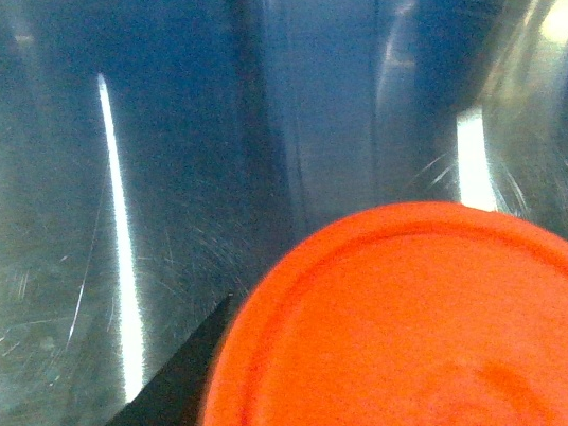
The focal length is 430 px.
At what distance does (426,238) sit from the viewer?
6.4cm

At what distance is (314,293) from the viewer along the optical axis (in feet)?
0.203

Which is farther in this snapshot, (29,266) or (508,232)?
(29,266)

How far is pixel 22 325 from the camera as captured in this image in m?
0.157

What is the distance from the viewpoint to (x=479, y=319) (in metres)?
0.060

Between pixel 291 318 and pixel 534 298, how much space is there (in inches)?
1.41

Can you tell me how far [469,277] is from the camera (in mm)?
62

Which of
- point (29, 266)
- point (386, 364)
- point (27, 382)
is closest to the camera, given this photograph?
point (386, 364)

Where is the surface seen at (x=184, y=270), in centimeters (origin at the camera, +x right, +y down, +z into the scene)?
(-3.9, 2.3, 16.8)

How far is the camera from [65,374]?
0.143 m

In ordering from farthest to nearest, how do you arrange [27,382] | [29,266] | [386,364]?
[29,266]
[27,382]
[386,364]

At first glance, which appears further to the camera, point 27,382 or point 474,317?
point 27,382

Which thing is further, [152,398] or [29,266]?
[29,266]

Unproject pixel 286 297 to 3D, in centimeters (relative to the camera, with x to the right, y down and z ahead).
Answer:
(0.0, 1.2, 6.2)

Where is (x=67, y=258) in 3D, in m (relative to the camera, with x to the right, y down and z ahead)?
(-0.088, 0.018, 0.177)

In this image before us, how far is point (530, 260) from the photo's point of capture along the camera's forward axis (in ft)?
0.202

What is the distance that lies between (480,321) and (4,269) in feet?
0.597

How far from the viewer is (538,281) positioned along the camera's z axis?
0.061 m

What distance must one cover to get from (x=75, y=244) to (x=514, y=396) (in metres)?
0.173

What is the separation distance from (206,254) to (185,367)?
0.104 metres

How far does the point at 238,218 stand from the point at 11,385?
97 millimetres

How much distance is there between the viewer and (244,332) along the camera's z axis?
62 mm
